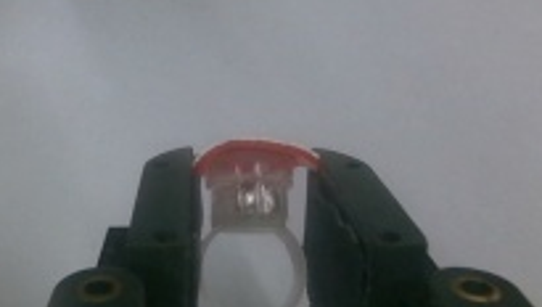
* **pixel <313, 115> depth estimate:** 6.7 inches
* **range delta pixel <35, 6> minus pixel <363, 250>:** 4.6 inches
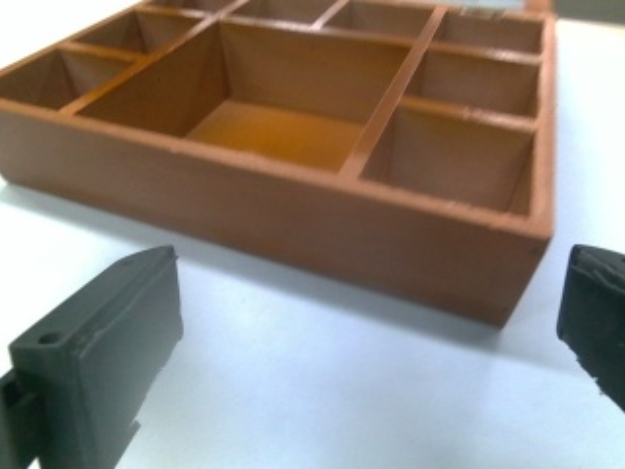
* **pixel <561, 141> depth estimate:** 9.4 inches
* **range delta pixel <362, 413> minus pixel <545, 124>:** -0.8 inches
